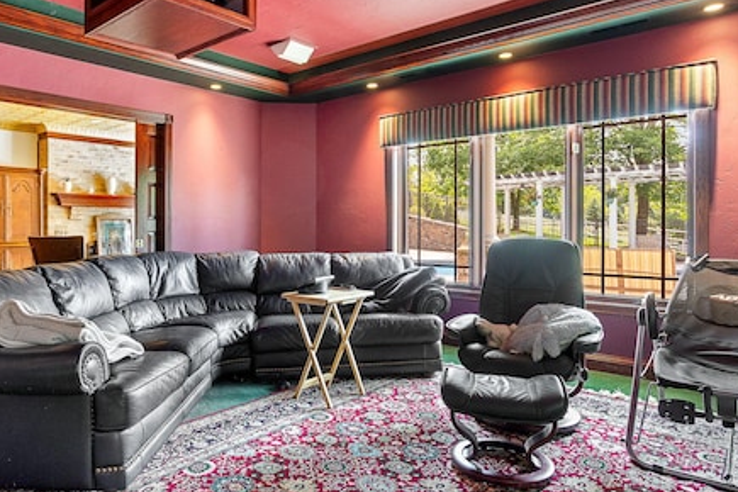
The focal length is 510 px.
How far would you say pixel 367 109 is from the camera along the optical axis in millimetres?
5611

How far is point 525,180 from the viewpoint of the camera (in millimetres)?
4770

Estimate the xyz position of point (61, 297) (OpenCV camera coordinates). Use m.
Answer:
(-1.84, 0.31, 2.89)

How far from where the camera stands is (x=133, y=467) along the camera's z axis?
2186 mm

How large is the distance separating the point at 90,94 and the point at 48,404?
10.6 ft

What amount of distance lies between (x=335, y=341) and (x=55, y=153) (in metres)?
6.46

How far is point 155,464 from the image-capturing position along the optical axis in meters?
2.43

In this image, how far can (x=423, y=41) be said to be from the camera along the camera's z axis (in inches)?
180

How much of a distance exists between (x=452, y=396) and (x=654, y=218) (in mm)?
2667

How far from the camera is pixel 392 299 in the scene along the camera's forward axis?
4.37m

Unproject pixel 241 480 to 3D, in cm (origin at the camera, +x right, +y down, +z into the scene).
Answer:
(-59, 107, 228)

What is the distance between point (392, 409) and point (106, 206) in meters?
6.82

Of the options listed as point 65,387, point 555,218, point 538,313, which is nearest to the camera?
point 65,387

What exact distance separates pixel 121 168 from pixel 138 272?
221 inches

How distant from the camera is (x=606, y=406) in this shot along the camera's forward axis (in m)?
3.42

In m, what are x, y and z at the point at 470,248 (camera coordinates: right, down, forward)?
(0.97, 0.02, 5.04)

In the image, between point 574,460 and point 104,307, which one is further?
point 104,307

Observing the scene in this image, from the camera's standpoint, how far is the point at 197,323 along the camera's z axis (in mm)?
3602

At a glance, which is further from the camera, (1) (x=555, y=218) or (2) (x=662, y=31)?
(1) (x=555, y=218)

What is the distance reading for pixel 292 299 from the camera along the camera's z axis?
351 cm

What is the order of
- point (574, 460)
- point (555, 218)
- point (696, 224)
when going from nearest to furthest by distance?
point (574, 460)
point (696, 224)
point (555, 218)

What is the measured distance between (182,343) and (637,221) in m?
3.58
